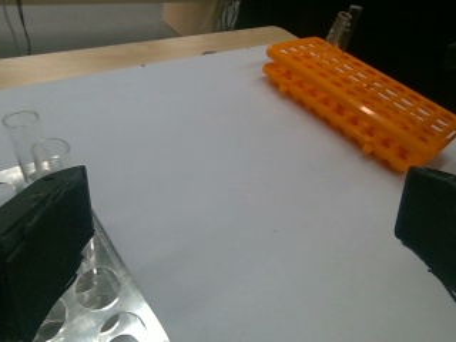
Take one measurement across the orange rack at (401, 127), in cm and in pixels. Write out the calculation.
Physical span ≈ 23.3 cm
Edge pixels: (268, 52), (438, 150)
Span in the image = √((438 − 268)² + (150 − 52)²) = 196 px
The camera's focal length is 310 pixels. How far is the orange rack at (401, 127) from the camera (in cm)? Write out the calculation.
Depth = focal length × physical span / span in the image = 310 × 23.3 / 196 = 36.9 cm
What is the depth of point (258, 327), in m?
0.21
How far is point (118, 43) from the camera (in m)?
1.83
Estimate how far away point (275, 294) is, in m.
0.23
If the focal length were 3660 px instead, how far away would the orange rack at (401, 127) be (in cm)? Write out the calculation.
Depth = focal length × physical span / span in the image = 3660 × 23.3 / 196 = 435.1 cm
